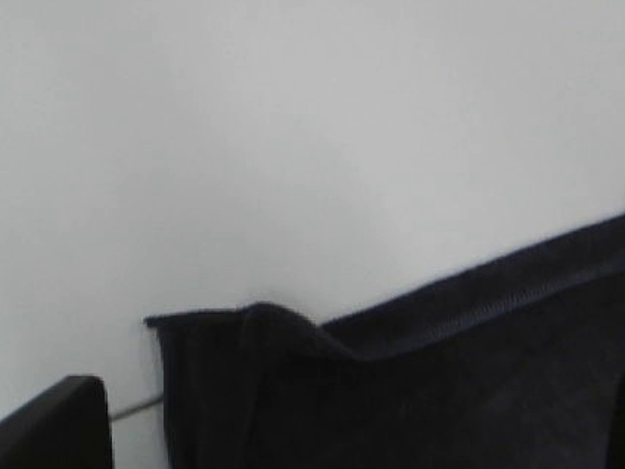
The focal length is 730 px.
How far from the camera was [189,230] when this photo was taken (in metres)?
0.342

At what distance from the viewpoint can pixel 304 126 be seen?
37.1cm

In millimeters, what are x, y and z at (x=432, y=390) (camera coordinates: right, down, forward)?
(54, 69, 321)

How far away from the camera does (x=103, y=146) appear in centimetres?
35.5

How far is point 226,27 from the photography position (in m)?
0.391

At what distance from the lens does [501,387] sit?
1.065ft

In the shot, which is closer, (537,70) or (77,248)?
(77,248)

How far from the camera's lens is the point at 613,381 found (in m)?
0.331

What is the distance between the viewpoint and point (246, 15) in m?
0.396

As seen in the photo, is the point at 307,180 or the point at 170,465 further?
the point at 307,180

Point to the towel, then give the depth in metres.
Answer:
(512, 416), 0.319 metres

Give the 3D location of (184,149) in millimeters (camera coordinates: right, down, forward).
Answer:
(-62, -41, 358)

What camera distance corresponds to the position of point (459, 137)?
1.233ft

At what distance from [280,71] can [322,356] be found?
15.3 cm

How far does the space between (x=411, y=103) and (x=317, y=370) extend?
152 mm

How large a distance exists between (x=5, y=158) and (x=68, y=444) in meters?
0.274

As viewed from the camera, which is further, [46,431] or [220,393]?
[220,393]

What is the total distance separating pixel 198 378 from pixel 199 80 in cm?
15.5
